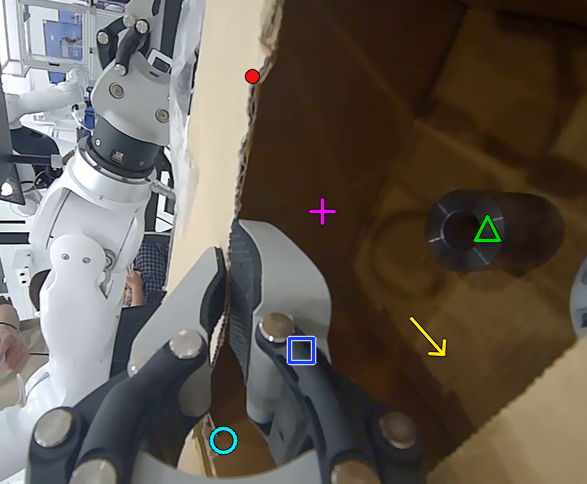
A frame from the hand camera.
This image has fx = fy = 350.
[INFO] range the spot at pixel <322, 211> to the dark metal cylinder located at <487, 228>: 11.3cm
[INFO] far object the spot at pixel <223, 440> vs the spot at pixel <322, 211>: the spot at pixel <322, 211>
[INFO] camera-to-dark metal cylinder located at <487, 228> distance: 16.4cm
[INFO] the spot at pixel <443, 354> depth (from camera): 23.5cm
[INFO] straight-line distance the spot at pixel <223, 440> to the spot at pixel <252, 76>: 17.7cm
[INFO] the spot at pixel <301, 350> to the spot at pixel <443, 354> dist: 18.7cm
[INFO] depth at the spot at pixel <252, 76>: 9.5cm
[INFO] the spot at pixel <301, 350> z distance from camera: 7.9cm
